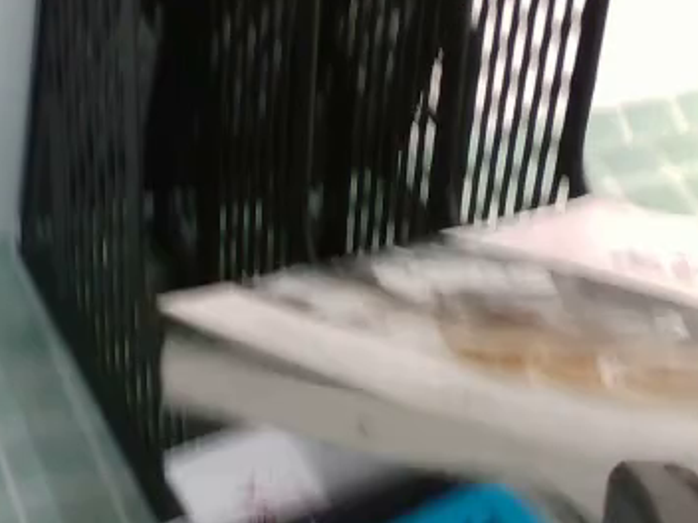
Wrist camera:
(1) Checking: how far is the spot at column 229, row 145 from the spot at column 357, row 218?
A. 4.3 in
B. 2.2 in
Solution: A. 4.3 in
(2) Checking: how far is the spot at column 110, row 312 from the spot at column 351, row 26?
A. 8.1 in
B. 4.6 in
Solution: A. 8.1 in
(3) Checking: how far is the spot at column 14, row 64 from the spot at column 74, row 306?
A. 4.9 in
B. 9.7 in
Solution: A. 4.9 in
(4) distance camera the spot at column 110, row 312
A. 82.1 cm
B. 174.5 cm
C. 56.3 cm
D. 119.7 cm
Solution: C. 56.3 cm
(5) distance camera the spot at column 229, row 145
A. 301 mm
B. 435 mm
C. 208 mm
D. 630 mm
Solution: D. 630 mm
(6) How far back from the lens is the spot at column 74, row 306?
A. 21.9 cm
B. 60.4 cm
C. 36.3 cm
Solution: B. 60.4 cm
